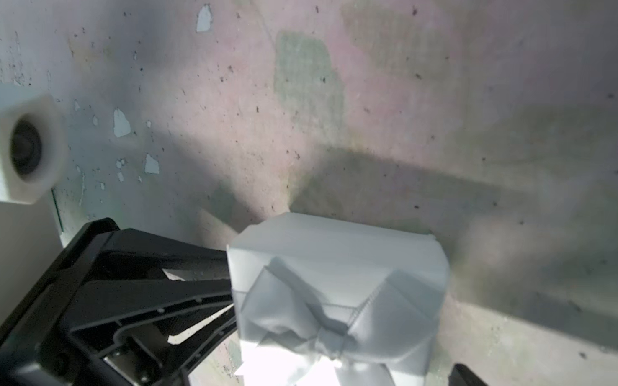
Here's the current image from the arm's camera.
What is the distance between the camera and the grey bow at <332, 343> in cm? ~9.0 cm
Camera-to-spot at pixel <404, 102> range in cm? ~10.9 cm
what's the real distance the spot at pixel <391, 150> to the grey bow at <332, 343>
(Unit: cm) ~7.2 cm
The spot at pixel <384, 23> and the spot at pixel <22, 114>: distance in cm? ~12.2 cm
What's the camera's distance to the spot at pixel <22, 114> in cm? ~9.0 cm
